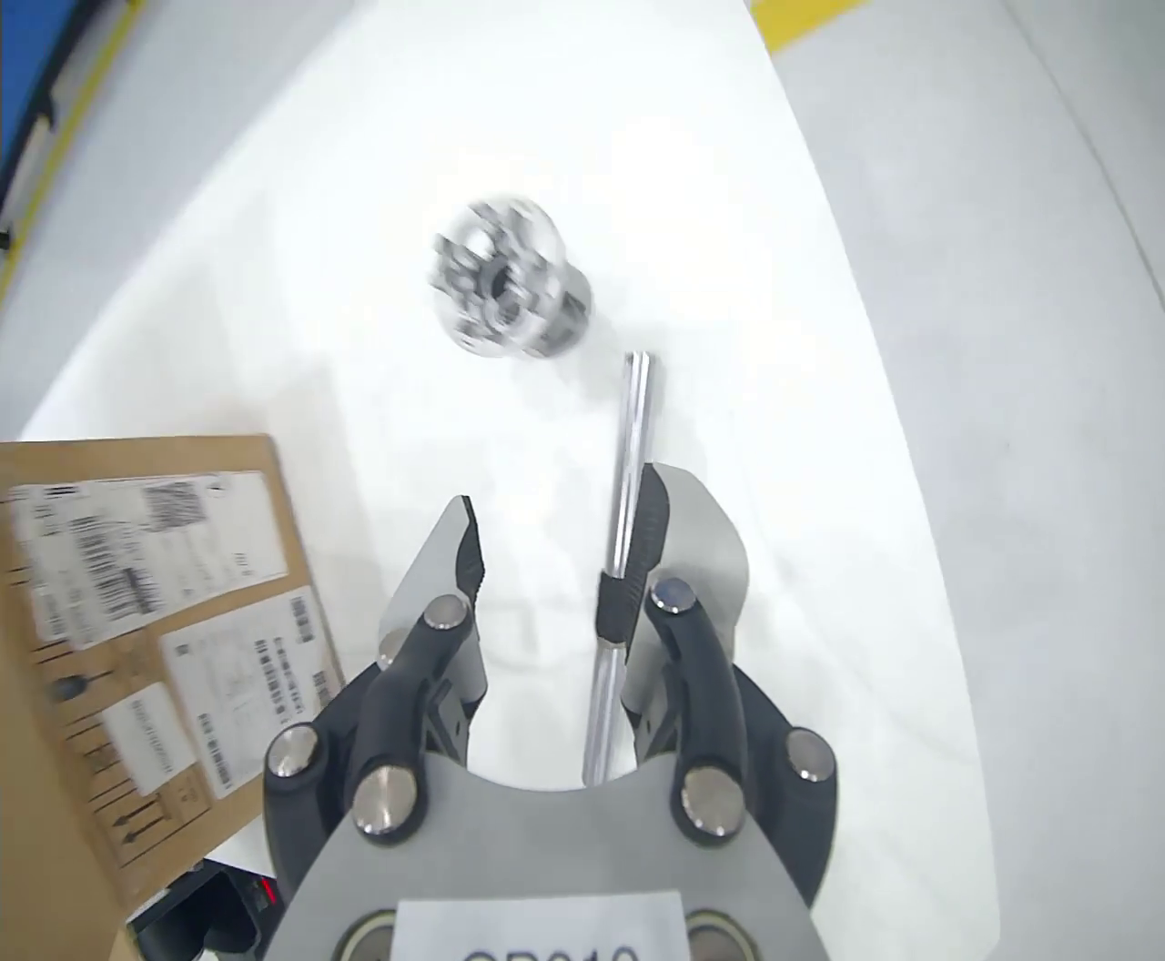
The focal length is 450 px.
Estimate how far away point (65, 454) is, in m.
0.220
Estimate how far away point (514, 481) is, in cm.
24.7
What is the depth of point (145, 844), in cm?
20.7
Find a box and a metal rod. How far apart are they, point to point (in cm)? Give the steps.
Box: at (164, 632), depth ≈ 24.1 cm
Metal rod: at (637, 365), depth ≈ 20.4 cm
Difference in the image plane ≈ 28.8 cm
Depth difference = 24.1 - 20.4 = 3.7 cm
Total distance = √(difference in the image plane² + depth difference²) = √(28.8² + 3.7²) = 29.0 cm
